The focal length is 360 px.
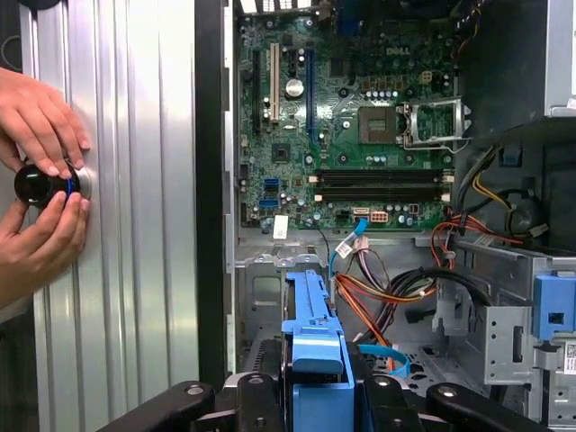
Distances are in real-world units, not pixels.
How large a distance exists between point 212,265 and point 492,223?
1.076 feet

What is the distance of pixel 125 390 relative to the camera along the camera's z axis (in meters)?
0.452

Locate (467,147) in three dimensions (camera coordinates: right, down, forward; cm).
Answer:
(20.5, -8.4, 40.4)

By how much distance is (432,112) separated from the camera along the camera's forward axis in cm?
39.8

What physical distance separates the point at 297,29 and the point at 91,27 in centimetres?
25.3

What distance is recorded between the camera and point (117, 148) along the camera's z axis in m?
0.436

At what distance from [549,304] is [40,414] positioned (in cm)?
57.9

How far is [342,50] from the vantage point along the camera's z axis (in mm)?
400

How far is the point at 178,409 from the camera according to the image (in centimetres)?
9.4

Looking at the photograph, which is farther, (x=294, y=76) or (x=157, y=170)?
(x=157, y=170)

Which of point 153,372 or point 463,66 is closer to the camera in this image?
point 463,66

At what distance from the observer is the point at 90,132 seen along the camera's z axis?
0.436 m

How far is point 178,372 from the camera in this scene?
447 mm

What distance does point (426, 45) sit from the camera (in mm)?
392

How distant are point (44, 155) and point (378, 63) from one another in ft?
1.242

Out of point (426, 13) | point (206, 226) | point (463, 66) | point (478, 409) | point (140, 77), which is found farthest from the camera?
point (140, 77)

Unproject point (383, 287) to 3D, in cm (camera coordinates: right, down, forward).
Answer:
(11.4, 8.0, 42.4)

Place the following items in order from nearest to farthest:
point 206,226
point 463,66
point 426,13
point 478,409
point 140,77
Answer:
point 478,409 → point 206,226 → point 426,13 → point 463,66 → point 140,77

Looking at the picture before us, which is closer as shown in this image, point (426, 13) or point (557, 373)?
point (557, 373)

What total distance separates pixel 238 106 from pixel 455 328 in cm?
33.8

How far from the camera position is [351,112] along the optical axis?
0.403 metres

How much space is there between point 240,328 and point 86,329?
0.202m

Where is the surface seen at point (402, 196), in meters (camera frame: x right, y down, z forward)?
(0.129, -0.027, 0.400)
